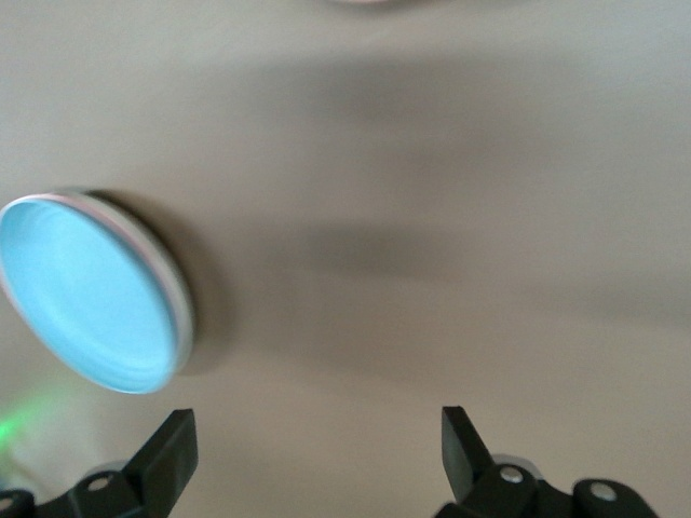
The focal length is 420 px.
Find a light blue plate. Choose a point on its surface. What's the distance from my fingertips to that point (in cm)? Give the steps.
Where the fingertips would meet: pixel (320, 412), depth ~ 16.4 cm
Light blue plate: pixel (87, 280), depth ~ 38.0 cm
Ahead = object depth - fingertip depth = 38.0 - 16.4 = 21.6 cm
Right of the fingertips ~ -22.8 cm
Down from the fingertips ~ -4.2 cm
Distance = sqrt(ahead**2 + right**2 + down**2) = sqrt(21.6**2 + (-22.8)**2 + (-4.2)**2) = 31.7 cm
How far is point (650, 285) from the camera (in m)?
0.239
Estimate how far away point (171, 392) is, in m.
0.453
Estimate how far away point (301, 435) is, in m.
0.407
